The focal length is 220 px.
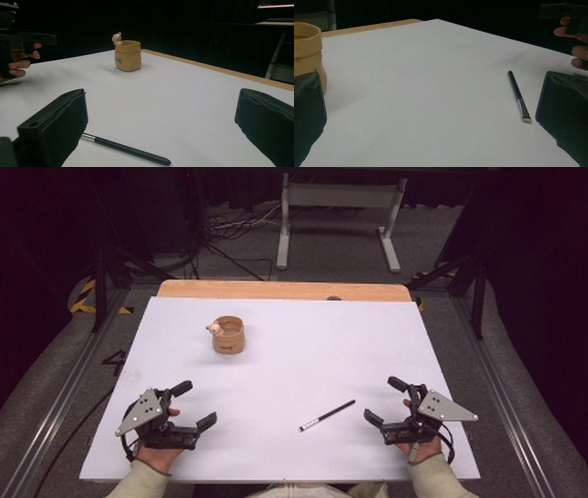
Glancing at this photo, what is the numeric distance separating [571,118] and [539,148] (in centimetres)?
18.6

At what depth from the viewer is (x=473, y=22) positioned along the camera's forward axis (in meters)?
1.250

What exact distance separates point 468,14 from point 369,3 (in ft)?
5.350

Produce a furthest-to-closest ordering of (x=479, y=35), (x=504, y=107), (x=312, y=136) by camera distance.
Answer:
(x=479, y=35)
(x=504, y=107)
(x=312, y=136)

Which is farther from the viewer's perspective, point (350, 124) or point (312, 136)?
point (350, 124)

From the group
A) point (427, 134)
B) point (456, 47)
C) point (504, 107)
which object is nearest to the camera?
point (427, 134)

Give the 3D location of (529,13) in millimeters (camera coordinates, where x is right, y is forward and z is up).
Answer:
(393, 1015, 312)

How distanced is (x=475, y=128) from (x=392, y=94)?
0.371ft

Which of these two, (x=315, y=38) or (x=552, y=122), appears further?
(x=315, y=38)

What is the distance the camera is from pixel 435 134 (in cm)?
22.6

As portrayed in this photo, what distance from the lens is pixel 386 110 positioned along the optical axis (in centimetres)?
24.8

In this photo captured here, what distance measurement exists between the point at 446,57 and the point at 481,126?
21.7 centimetres

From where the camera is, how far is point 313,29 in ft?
0.781

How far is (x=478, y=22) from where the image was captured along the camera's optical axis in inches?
48.18

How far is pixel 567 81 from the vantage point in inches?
2.93

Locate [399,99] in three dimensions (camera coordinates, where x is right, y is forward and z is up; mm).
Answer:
(-54, 272, -21)

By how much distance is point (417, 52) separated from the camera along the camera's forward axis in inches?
17.30

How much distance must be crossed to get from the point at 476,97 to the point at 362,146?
0.575 feet

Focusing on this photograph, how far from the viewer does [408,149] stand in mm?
201

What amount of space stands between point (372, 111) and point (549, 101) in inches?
7.93

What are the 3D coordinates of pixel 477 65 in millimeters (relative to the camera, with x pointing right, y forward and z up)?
(68, 424, 33)

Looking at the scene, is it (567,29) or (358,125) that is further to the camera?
(567,29)

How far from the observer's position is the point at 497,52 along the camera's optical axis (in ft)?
1.706
